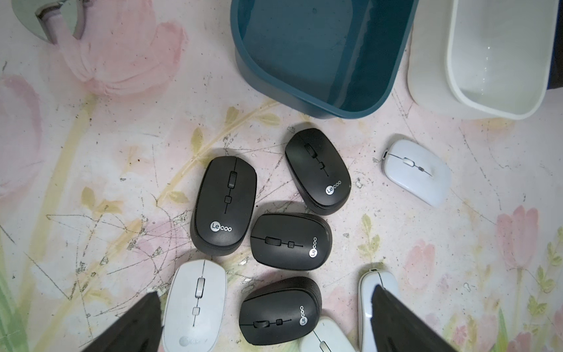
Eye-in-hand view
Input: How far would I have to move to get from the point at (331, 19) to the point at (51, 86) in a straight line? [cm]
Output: 29.8cm
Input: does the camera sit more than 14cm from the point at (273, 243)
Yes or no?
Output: yes
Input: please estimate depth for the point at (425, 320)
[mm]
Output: 339mm
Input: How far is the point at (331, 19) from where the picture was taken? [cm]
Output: 27.1cm
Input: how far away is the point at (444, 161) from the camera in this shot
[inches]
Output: 13.4in
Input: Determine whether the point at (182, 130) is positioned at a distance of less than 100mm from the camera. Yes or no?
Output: no
